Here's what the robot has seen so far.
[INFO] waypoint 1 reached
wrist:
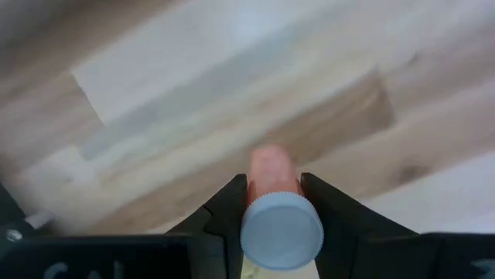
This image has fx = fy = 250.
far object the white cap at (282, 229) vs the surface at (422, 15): surface at (422, 15)
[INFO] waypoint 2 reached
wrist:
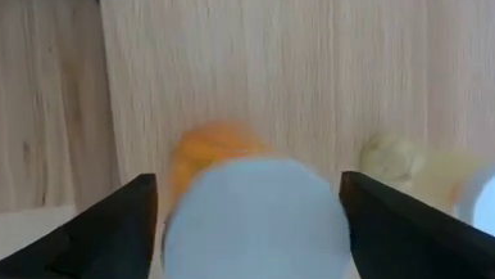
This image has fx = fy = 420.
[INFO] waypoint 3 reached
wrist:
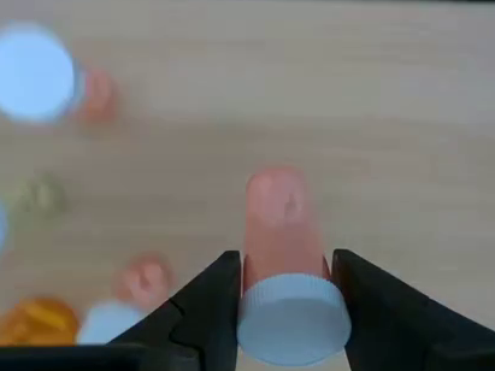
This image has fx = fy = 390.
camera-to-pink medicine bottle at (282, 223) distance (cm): 11.1
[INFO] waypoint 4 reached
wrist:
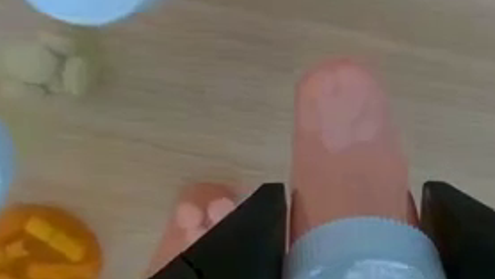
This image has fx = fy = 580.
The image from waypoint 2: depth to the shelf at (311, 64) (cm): 16.4
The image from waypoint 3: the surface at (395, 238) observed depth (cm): 21.0
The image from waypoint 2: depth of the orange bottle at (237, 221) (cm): 9.3
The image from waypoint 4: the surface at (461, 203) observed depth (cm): 9.3
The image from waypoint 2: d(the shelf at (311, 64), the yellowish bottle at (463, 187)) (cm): 6.9
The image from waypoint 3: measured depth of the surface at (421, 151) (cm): 20.6
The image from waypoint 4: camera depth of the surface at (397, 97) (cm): 16.1
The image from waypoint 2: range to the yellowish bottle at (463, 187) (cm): 12.6
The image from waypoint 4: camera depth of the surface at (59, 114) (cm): 17.3
